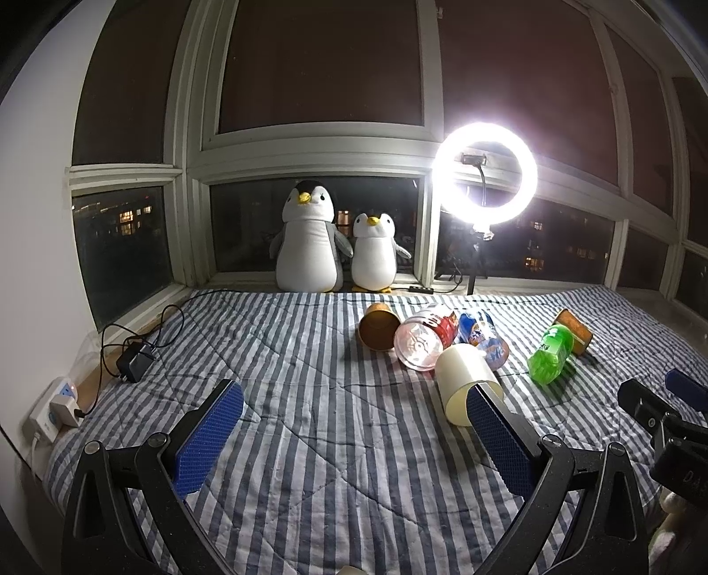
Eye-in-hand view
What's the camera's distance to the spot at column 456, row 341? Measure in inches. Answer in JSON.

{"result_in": 18.9}

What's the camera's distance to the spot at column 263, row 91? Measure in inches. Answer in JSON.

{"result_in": 22.6}

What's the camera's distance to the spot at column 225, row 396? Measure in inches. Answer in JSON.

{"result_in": 3.8}

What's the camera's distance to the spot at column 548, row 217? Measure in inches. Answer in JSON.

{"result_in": 29.1}

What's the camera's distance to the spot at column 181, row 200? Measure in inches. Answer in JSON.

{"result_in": 25.6}

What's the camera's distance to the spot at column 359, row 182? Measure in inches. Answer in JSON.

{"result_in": 28.2}

